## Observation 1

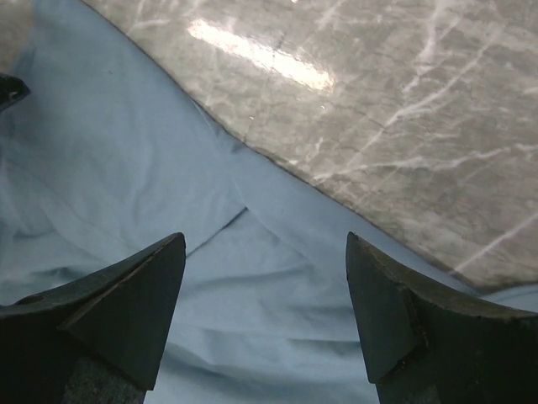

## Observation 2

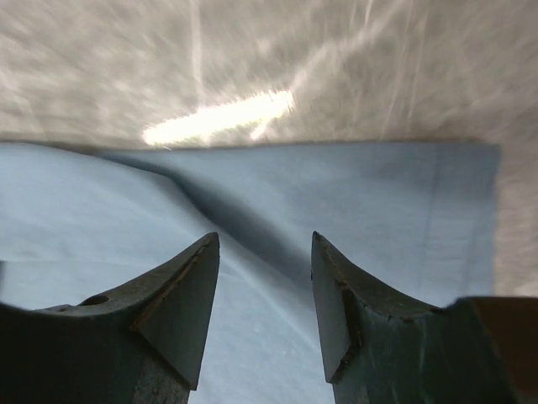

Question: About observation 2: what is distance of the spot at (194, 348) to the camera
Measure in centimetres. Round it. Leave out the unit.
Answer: 11

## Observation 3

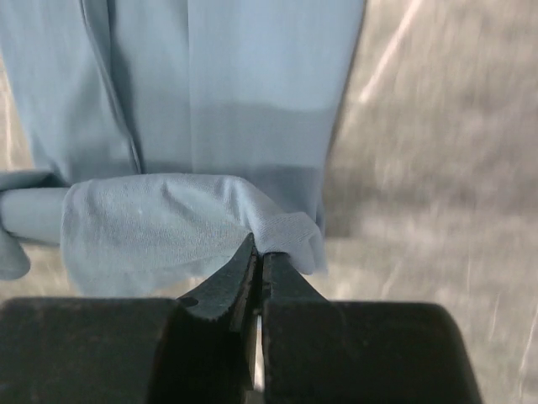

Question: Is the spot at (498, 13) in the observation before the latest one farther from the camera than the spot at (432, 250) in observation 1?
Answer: No.

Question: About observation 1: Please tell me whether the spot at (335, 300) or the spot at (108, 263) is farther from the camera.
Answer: spot at (108, 263)

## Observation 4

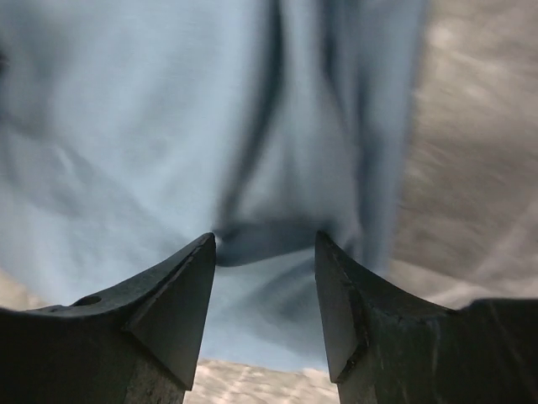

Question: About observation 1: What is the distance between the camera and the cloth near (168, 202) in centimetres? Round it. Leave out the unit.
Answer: 27

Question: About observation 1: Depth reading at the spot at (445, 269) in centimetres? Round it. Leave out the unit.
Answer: 23

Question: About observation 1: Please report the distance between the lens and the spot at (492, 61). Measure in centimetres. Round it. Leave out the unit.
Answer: 20

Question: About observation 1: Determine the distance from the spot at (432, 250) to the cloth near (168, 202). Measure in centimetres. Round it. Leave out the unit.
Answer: 20

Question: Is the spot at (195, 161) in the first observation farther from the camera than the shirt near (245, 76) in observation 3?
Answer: Yes.

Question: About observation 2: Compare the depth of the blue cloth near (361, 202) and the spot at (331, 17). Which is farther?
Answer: blue cloth near (361, 202)

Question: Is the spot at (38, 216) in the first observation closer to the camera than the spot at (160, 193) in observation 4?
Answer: No.

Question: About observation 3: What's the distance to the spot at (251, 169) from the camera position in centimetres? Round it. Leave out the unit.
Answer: 22

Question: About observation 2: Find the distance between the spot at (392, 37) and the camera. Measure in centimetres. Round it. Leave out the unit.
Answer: 17

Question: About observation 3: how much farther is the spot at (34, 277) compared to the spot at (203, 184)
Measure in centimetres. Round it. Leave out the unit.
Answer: 17

